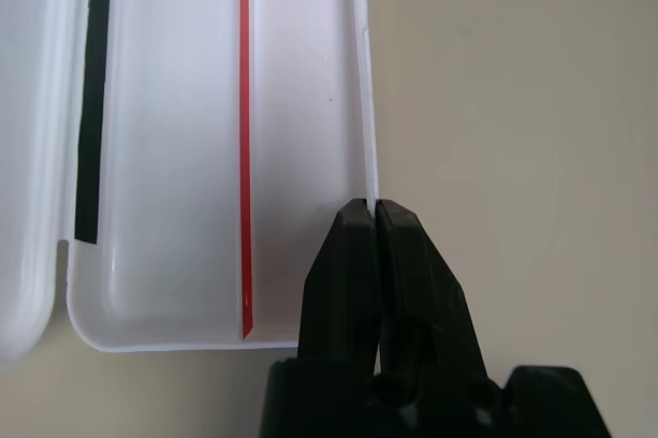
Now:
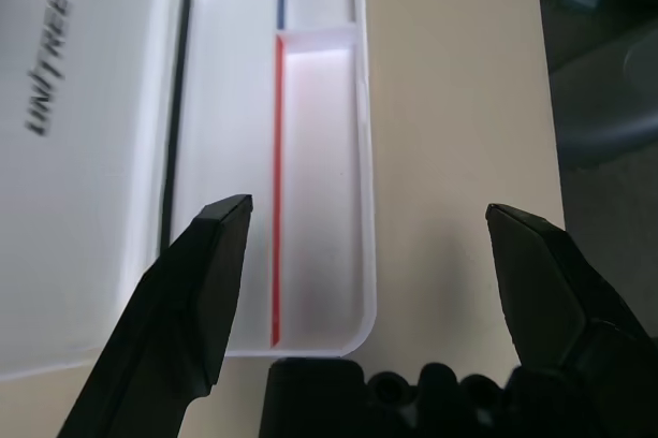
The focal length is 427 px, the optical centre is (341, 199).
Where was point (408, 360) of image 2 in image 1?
hidden
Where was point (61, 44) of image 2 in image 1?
out of view
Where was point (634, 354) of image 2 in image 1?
on the gripper
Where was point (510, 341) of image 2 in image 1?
hidden
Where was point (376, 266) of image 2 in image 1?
hidden
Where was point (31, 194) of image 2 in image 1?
out of view
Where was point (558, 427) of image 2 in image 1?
on the gripper
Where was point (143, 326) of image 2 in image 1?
on the gripper
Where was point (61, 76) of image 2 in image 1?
out of view
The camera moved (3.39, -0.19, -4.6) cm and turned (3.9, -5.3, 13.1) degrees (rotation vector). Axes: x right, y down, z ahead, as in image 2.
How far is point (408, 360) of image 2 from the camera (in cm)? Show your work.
Same point in image 1: hidden, so can't triangulate
Depth by eye ~ 16.3 cm
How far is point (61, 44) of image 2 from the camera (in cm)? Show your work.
Same point in image 1: out of view, so can't triangulate
Depth by eye ~ 14.3 cm
